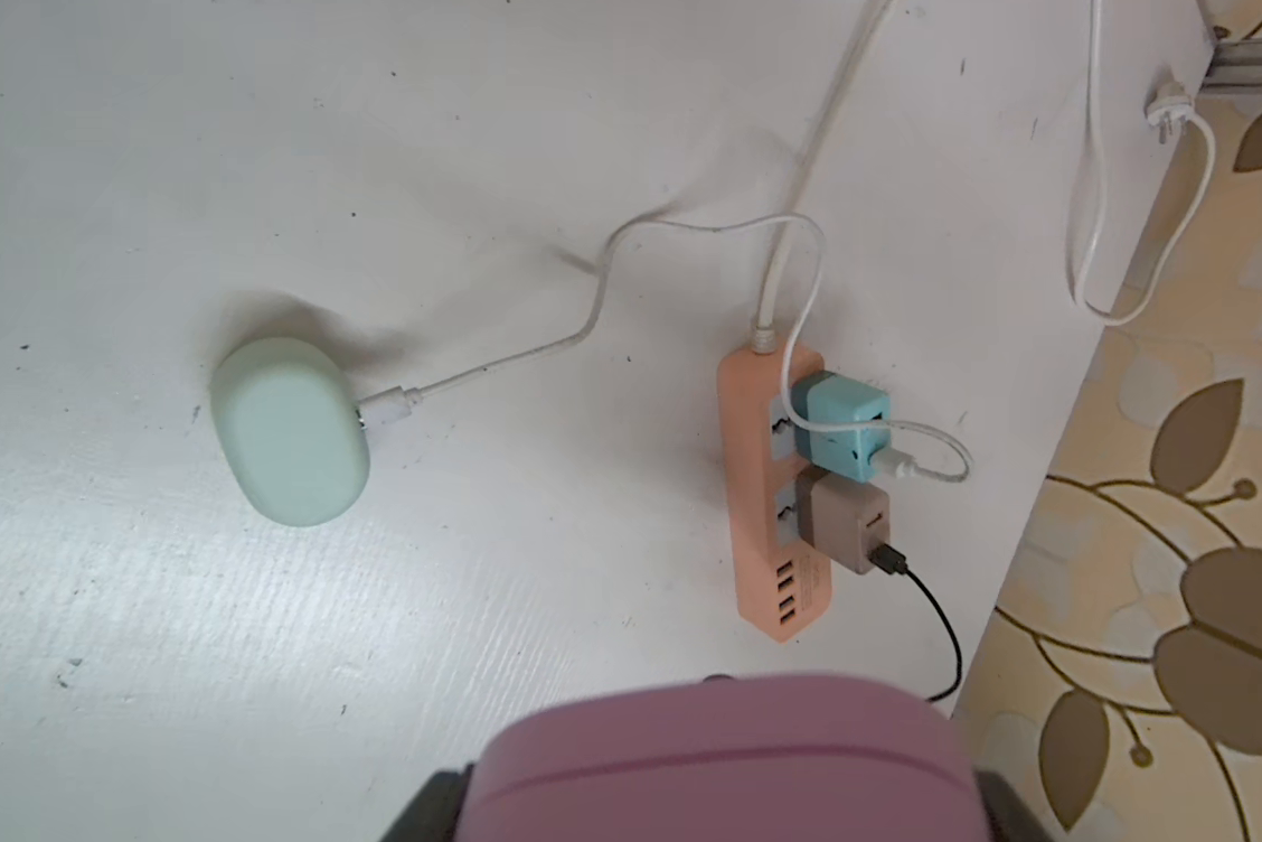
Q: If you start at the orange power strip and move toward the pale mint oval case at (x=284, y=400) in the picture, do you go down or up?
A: Up
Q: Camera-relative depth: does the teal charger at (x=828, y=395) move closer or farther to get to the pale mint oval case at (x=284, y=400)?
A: Closer
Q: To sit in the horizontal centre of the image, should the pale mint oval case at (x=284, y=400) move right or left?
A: Right
